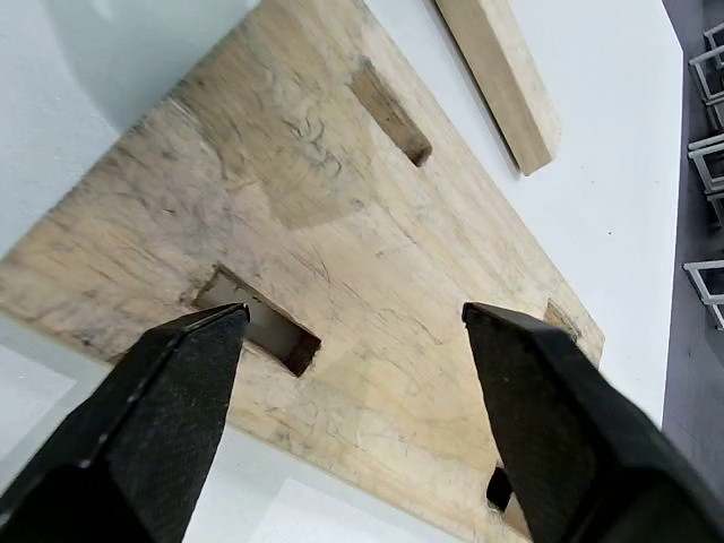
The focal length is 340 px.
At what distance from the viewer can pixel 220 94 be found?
9.7cm

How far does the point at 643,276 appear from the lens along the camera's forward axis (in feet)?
1.056

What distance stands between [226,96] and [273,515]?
0.133 metres

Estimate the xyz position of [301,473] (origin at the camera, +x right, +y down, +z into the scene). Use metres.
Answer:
(-0.020, 0.064, 0.121)

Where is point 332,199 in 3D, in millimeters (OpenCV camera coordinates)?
(-9, -31, 115)

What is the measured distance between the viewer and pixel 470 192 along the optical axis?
0.157m

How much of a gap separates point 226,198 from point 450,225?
0.092 m

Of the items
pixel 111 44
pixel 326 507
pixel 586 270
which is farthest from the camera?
pixel 586 270

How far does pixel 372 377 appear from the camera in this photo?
123mm

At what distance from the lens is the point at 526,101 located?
0.602 ft

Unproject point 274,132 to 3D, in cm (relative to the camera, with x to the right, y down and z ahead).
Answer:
(-2.5, -4.9, 10.4)

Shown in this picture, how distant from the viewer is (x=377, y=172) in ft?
0.412

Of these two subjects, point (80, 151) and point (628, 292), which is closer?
point (80, 151)

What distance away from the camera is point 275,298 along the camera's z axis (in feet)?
0.343

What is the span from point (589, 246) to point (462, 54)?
171mm

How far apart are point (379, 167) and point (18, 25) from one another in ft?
0.362

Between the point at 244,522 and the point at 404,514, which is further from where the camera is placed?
the point at 404,514

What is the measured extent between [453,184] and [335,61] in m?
0.067

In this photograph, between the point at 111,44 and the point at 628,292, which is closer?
the point at 111,44

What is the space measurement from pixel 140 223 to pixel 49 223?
1.8cm

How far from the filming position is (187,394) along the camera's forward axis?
0.068m

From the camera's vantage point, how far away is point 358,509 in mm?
132

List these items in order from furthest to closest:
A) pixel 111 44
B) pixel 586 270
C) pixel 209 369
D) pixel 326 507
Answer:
pixel 586 270 > pixel 326 507 > pixel 111 44 > pixel 209 369
